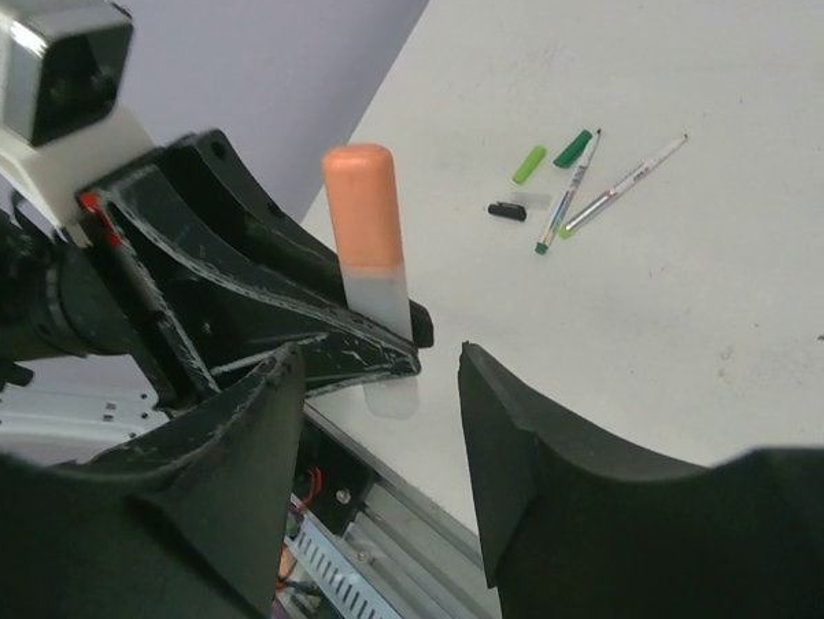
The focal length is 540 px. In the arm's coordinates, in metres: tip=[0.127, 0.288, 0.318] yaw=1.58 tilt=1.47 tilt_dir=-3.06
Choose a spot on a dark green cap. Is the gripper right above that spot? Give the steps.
Dark green cap: pixel (573, 148)
Going straight down, the gripper lands at: (662, 513)
Gap right in the picture: about 0.008 m (measured parallel to the ground, though from here the point appears left of the landing spot)
Gap up in the picture: about 0.323 m
Picture right, in the arm's axes = (cos(yaw), sin(yaw)) = (cos(1.58), sin(1.58)) = (-0.009, 1.000)
Picture up, in the arm's axes = (-sin(yaw), cos(yaw)) = (-1.000, -0.009)
Move = gap right * picture right + gap up * picture up = 0.008 * (-0.009, 1.000) + 0.323 * (-1.000, -0.009) = (-0.323, 0.005) m
Goal = tip + move = (0.127, 0.288) + (-0.323, 0.005) = (-0.196, 0.293) m
Distance to move = sqrt((-0.323)^2 + 0.005^2) = 0.323 m
Lined up (within 0.02 m)? 0.323 >= 0.02, so no
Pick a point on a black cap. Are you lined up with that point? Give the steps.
Black cap: pixel (506, 212)
Going straight down, the gripper lands at: (662, 513)
Gap right in the picture: about -0.068 m
Gap up in the picture: about 0.285 m
Picture right, in the arm's axes = (cos(yaw), sin(yaw)) = (cos(1.58), sin(1.58)) = (-0.009, 1.000)
Picture up, in the arm's axes = (-sin(yaw), cos(yaw)) = (-1.000, -0.009)
Move = gap right * picture right + gap up * picture up = -0.068 * (-0.009, 1.000) + 0.285 * (-1.000, -0.009) = (-0.284, -0.071) m
Goal = tip + move = (0.127, 0.288) + (-0.284, -0.071) = (-0.157, 0.217) m
Distance to move = sqrt((-0.284)^2 + (-0.071)^2) = 0.293 m
Lined up (within 0.02 m)? 0.293 >= 0.02, so no
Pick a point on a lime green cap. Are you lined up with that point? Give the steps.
Lime green cap: pixel (531, 164)
Going straight down, the gripper lands at: (662, 513)
Gap right in the picture: about -0.035 m
Gap up in the picture: about 0.330 m
Picture right, in the arm's axes = (cos(yaw), sin(yaw)) = (cos(1.58), sin(1.58)) = (-0.009, 1.000)
Picture up, in the arm's axes = (-sin(yaw), cos(yaw)) = (-1.000, -0.009)
Move = gap right * picture right + gap up * picture up = -0.035 * (-0.009, 1.000) + 0.330 * (-1.000, -0.009) = (-0.330, -0.038) m
Goal = tip + move = (0.127, 0.288) + (-0.330, -0.038) = (-0.203, 0.250) m
Distance to move = sqrt((-0.330)^2 + (-0.038)^2) = 0.332 m
Lined up (within 0.02 m)? 0.332 >= 0.02, so no
